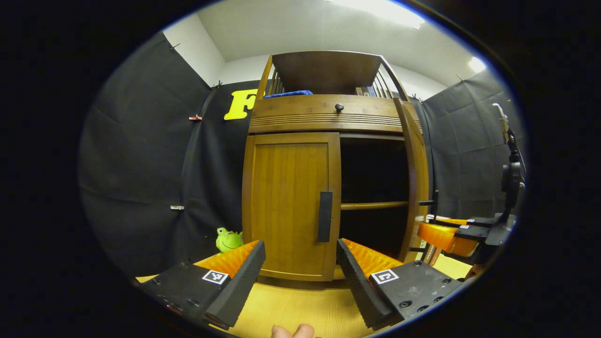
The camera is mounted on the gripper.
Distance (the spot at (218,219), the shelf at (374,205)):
949 millimetres
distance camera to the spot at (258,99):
488 millimetres
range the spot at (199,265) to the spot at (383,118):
537 millimetres
